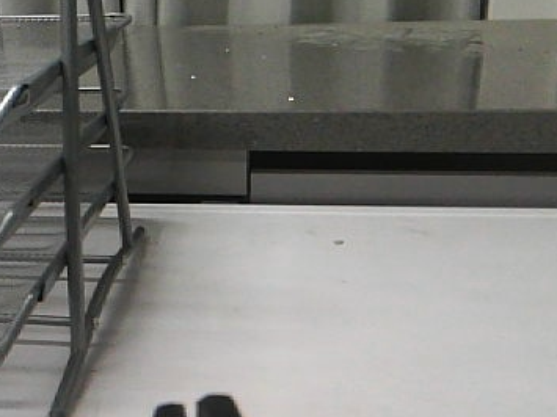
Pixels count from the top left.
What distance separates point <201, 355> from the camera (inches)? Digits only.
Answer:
19.8
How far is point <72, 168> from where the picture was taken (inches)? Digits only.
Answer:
18.0
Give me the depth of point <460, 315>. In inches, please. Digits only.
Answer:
22.1
